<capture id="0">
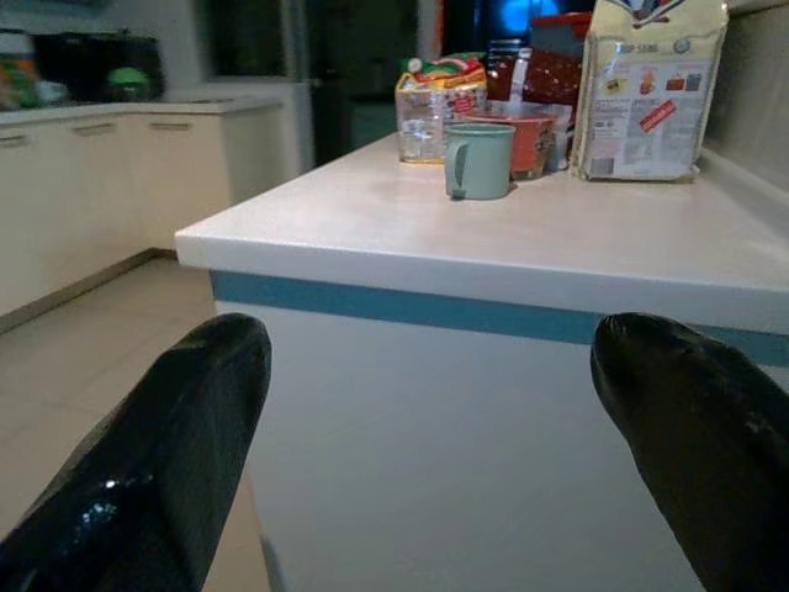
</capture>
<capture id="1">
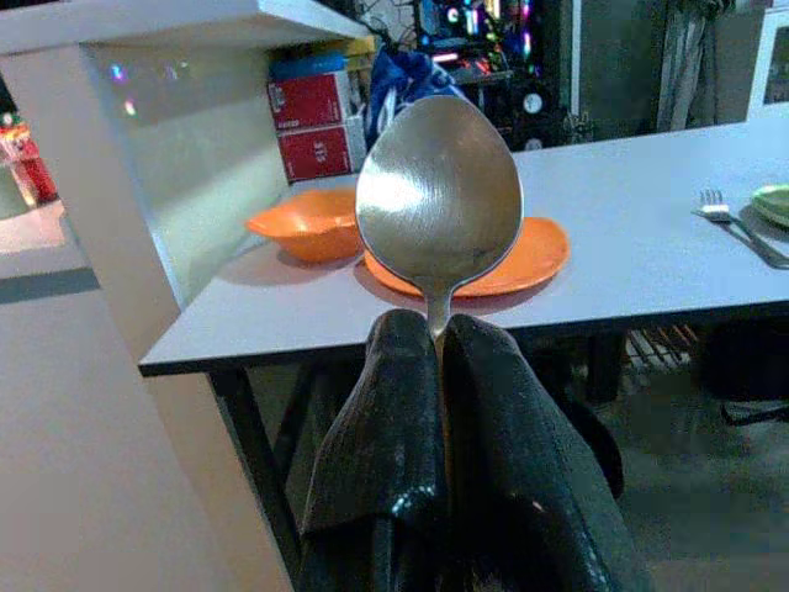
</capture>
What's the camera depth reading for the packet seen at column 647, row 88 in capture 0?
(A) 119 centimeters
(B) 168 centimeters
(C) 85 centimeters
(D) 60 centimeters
D
